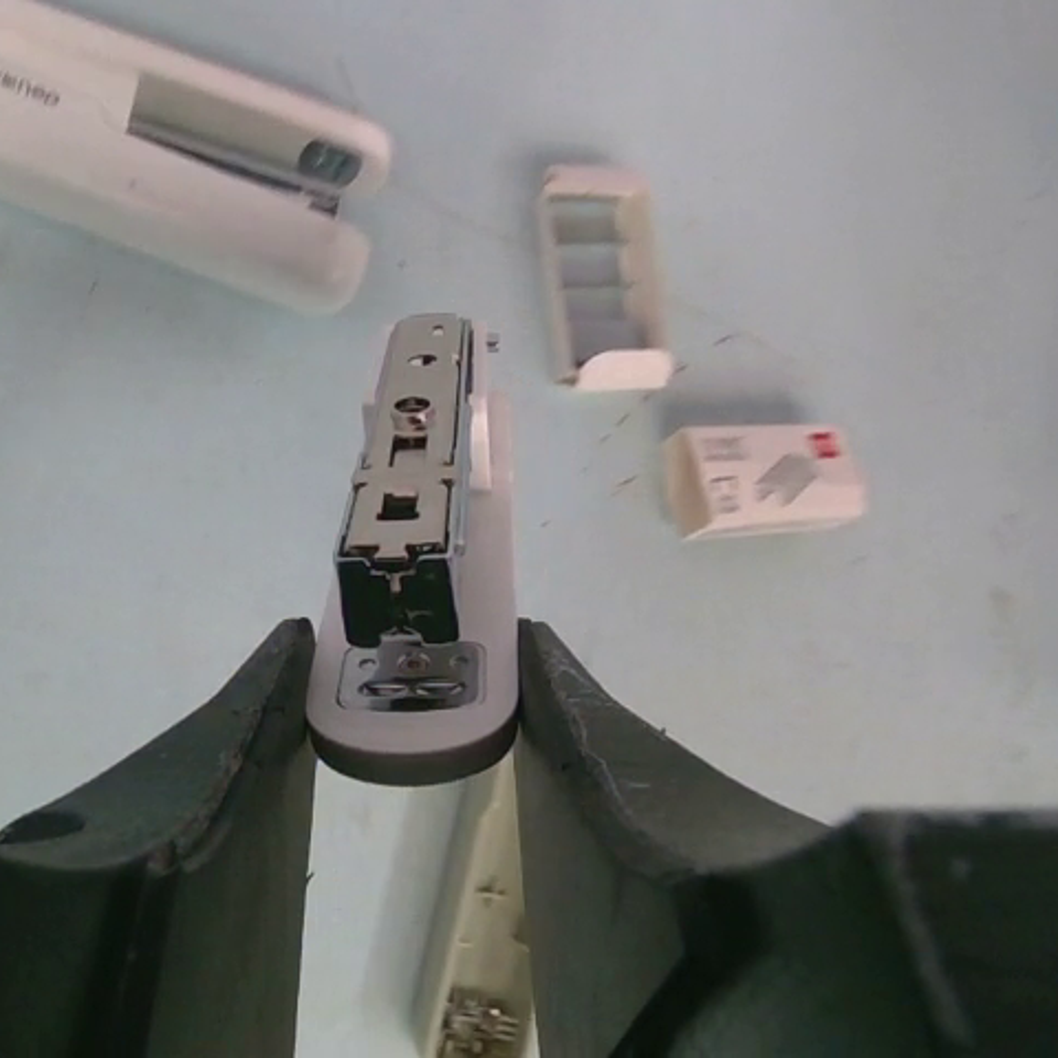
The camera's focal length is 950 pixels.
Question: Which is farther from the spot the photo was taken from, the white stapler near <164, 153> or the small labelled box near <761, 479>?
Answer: The small labelled box.

